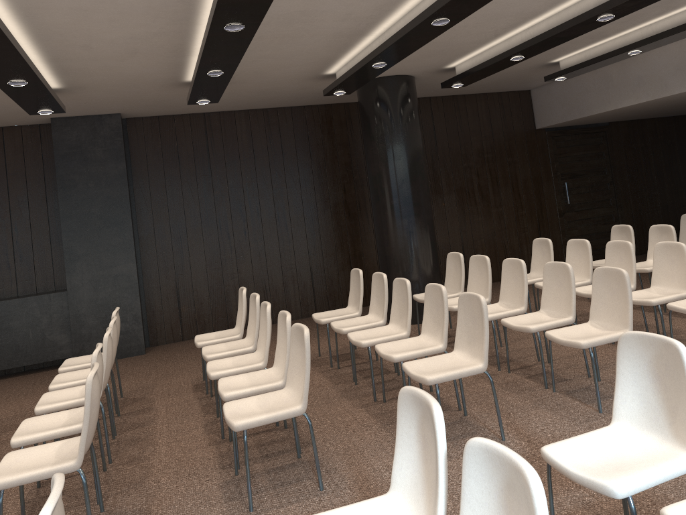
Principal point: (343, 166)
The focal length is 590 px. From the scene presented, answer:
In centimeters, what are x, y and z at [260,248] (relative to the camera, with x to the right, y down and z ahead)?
(-120, 119, 855)

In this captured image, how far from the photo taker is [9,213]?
7598 millimetres

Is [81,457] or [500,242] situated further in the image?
[500,242]

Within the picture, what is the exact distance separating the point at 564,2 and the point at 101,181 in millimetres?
5865

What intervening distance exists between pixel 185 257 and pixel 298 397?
5001mm

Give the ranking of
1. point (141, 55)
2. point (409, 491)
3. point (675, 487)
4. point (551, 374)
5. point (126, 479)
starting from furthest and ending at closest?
1. point (141, 55)
2. point (551, 374)
3. point (126, 479)
4. point (675, 487)
5. point (409, 491)

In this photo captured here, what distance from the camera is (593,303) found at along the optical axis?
4551mm

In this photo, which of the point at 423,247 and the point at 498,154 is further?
the point at 498,154

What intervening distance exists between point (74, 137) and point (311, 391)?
4615mm

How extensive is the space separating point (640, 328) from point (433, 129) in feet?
15.0

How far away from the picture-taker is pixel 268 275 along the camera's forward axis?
8547 millimetres

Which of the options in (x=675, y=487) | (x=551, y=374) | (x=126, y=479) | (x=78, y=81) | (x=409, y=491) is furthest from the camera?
(x=78, y=81)

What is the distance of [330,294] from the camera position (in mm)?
8808

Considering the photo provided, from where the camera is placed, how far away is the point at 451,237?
9.51 metres

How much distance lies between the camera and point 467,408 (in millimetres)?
4368

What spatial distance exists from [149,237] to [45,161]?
66.2 inches

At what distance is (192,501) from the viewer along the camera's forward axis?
11.3 feet

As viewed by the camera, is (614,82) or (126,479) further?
(614,82)

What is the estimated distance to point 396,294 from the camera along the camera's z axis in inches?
209

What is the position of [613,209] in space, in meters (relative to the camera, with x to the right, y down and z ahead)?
(4.87, 0.77, 10.58)

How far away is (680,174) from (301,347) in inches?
393

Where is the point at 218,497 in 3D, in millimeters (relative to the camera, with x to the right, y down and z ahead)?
(-738, 1950, 3468)

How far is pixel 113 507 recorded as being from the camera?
11.5 ft
